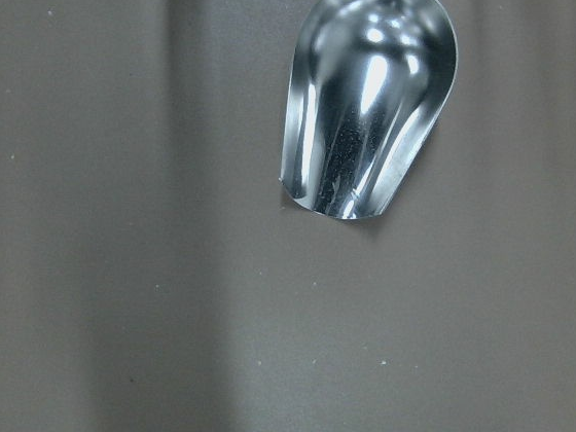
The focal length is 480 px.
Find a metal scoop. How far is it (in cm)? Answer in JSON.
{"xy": [375, 61], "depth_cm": 29.0}
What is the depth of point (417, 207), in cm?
32.2
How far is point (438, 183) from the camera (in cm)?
32.4
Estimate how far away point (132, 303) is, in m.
0.31
